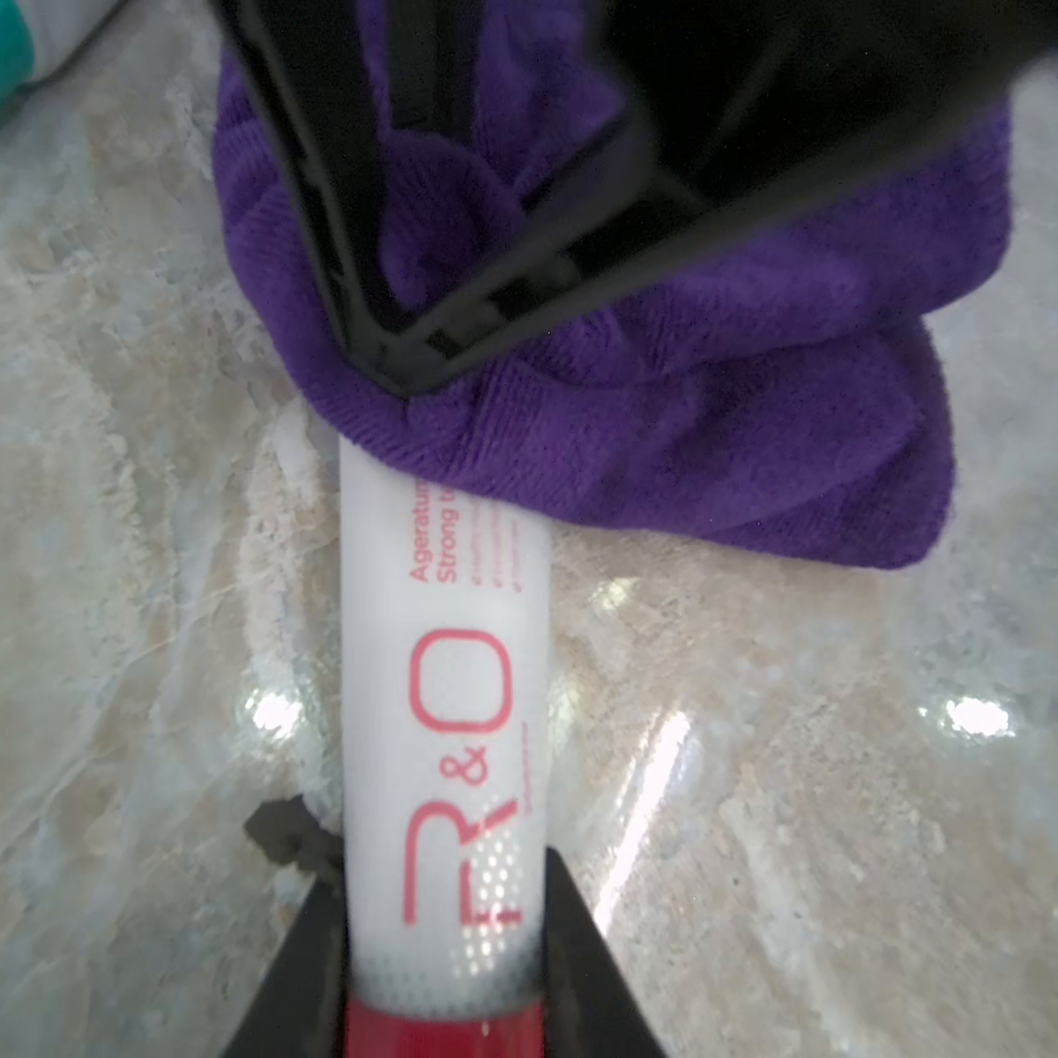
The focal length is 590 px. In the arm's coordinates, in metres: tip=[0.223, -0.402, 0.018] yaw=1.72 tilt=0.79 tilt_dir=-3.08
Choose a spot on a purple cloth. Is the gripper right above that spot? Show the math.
Purple cloth: pixel (664, 439)
Where the gripper would land: (448, 866)
Offset right in the image ~ 0.035 m
Offset up in the image ~ 0.064 m
Image right, in the arm's axes = (cos(yaw), sin(yaw)) = (cos(1.72), sin(1.72)) = (-0.149, 0.989)
Image up, in the arm's axes = (-sin(yaw), cos(yaw)) = (-0.989, -0.149)
Move = offset right * image right + offset up * image up = 0.035 * (-0.149, 0.989) + 0.064 * (-0.989, -0.149) = (-0.069, 0.025) m
Target = tip + move = (0.223, -0.402) + (-0.069, 0.025) = (0.154, -0.377) m
Distance to move = sqrt((-0.069)**2 + 0.025**2) = 0.073 m
Lined up (within 0.02 m)? 0.073 >= 0.02, so no
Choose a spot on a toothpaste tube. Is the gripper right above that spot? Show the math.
Toothpaste tube: pixel (441, 695)
Where the gripper would land: (448, 866)
Offset right in the image ~ -0.004 m
Offset up in the image ~ 0.024 m
Image right, in the arm's axes = (cos(yaw), sin(yaw)) = (cos(1.72), sin(1.72)) = (-0.149, 0.989)
Image up, in the arm's axes = (-sin(yaw), cos(yaw)) = (-0.989, -0.149)
Move = offset right * image right + offset up * image up = -0.004 * (-0.149, 0.989) + 0.024 * (-0.989, -0.149) = (-0.023, -0.008) m
Target = tip + move = (0.223, -0.402) + (-0.023, -0.008) = (0.200, -0.410) m
Distance to move = sqrt((-0.023)**2 + (-0.008)**2) = 0.024 m
Lined up (within 0.02 m)? 0.024 >= 0.02, so no
